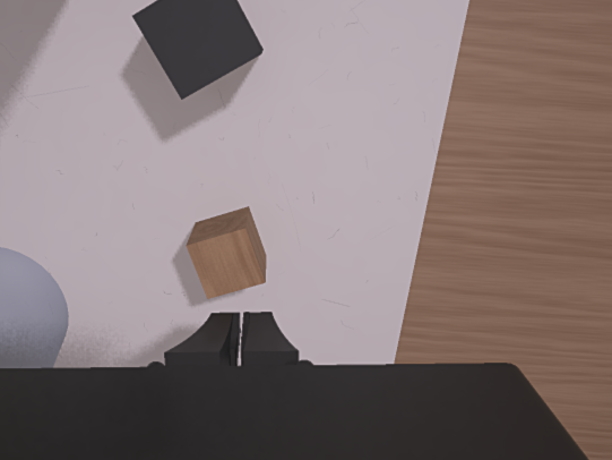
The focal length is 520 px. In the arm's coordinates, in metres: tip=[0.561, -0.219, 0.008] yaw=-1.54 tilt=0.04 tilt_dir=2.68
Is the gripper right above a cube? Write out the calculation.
Cube: at (227, 253)
Spot straight below the gripper: (246, 284)
Offset right in the picture ≈ -0.007 m
Offset up in the picture ≈ 0.013 m
Picture right, in the arm's axes = (cos(yaw), sin(yaw)) = (cos(-1.54), sin(-1.54)) = (0.031, -1.000)
Picture up, in the arm's axes = (-sin(yaw), cos(yaw)) = (1.000, 0.031)
Move = offset right * picture right + offset up * picture up = -0.007 * (0.031, -1.000) + 0.013 * (1.000, 0.031) = (0.013, 0.007) m
Goal = tip + move = (0.561, -0.219) + (0.013, 0.007) = (0.574, -0.212) m
Distance to move = sqrt(0.013^2 + 0.007^2) = 0.015 m
Lined up (within 0.02 m)? 0.015 < 0.02, so yes
